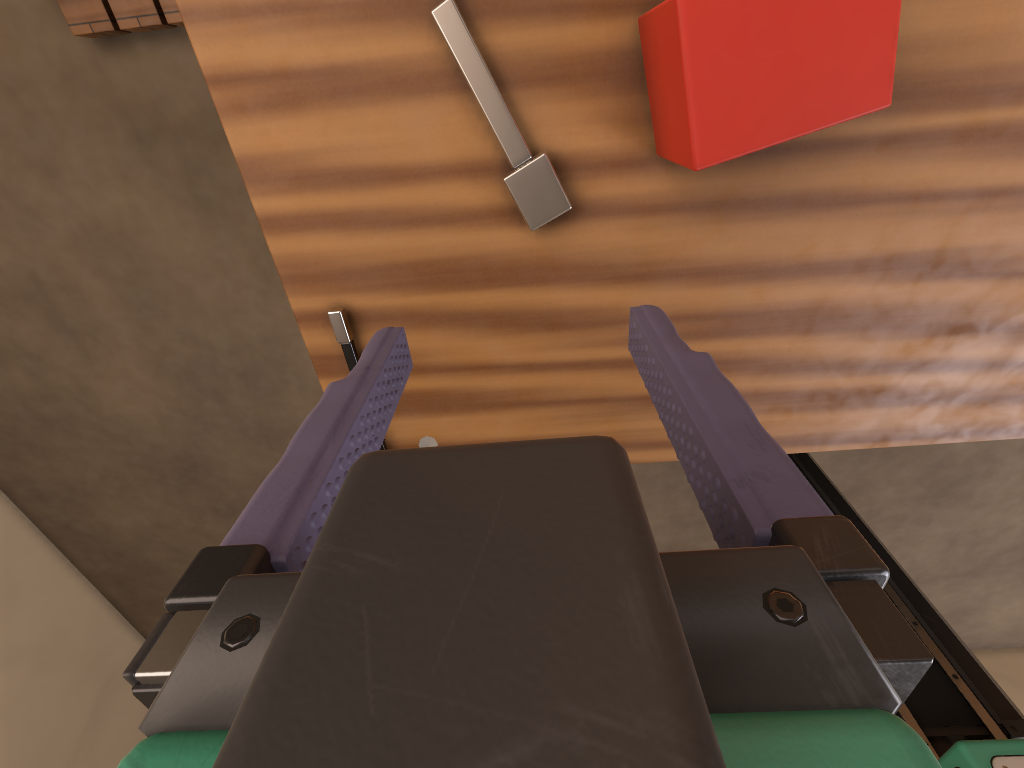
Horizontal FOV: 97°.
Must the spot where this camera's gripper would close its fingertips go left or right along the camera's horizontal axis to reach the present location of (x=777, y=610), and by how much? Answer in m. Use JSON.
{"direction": "right", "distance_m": 0.029}

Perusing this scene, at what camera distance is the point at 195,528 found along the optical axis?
160.6 cm

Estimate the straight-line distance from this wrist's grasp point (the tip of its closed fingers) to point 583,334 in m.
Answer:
0.234

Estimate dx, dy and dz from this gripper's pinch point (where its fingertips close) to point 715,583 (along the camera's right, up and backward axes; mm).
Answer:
(24, -42, 110)

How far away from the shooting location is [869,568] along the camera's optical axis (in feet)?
0.218

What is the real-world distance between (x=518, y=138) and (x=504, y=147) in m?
0.011

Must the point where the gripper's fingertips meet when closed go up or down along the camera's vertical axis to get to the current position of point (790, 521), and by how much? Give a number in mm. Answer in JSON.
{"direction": "down", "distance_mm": 40}

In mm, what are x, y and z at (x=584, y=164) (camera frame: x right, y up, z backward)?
(51, 155, -321)

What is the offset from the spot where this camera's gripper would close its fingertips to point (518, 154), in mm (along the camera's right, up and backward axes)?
(2, 139, -142)

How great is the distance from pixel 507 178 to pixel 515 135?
27 millimetres

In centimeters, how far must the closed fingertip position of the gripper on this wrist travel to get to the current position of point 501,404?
26.8

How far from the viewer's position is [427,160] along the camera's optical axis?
0.320m

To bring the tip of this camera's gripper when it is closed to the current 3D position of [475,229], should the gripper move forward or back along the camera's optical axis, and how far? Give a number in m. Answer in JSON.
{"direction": "forward", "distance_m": 0.178}

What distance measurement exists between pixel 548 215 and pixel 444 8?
13.4 centimetres

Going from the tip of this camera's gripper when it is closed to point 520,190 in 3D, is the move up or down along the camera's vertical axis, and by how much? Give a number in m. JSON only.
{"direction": "up", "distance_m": 0.117}

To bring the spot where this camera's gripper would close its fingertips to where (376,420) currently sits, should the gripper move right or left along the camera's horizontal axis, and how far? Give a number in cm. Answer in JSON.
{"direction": "left", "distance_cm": 4.1}

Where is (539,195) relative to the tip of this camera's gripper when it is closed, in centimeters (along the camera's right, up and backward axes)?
(1.7, 11.5, -15.0)

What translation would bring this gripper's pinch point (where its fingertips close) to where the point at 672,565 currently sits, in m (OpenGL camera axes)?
(0.019, -0.041, 0.108)

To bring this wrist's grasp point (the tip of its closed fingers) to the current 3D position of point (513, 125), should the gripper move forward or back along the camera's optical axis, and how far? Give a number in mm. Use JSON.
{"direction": "forward", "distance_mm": 133}

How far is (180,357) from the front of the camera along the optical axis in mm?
1234
